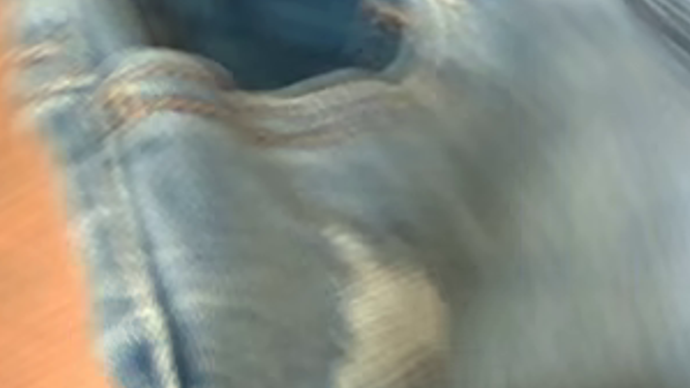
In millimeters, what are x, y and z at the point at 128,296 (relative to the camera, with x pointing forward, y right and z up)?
(286, -86, -41)

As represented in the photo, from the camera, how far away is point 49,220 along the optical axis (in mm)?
295

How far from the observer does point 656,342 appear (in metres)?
0.294

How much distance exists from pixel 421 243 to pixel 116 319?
123 millimetres

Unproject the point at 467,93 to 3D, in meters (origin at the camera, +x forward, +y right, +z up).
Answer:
(0.302, 0.045, 0.038)

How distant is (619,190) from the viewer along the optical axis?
0.983ft

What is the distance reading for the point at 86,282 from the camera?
292 mm

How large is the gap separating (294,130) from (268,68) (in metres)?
0.028

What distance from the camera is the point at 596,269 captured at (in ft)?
0.977

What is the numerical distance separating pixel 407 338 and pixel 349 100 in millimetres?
95

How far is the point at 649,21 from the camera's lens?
30.6cm

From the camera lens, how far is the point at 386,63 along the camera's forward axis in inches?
11.98

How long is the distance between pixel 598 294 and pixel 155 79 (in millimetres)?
188

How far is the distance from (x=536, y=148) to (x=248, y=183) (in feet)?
0.360

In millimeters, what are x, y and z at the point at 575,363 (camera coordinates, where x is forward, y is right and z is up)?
(294, 84, -63)

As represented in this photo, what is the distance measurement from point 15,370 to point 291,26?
0.596 ft

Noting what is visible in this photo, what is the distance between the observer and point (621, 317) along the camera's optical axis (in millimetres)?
296

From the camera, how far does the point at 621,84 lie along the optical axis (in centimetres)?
30.3
